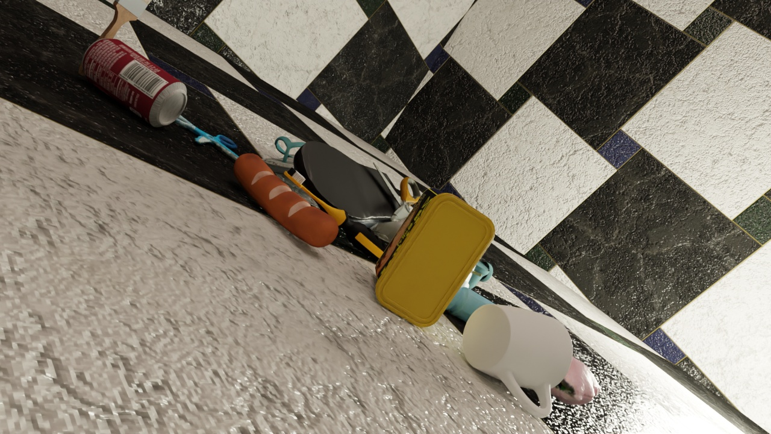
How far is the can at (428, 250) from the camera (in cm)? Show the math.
Edge pixels: (466, 203), (393, 313)
Real size ≈ 14.7 cm
Size in the image = √((466 - 393)² + (313 - 203)²) = 132 px
Focal length ≈ 550 px
Distance = focal length · real size / size in the image = 550 · 14.7 / 132 = 61.2 cm
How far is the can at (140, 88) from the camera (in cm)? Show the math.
Edge pixels: (88, 47), (181, 114)
Real size ≈ 13.8 cm
Size in the image = √((181 - 88)² + (114 - 47)²) = 115 px
Distance = focal length · real size / size in the image = 550 · 13.8 / 115 = 66.0 cm
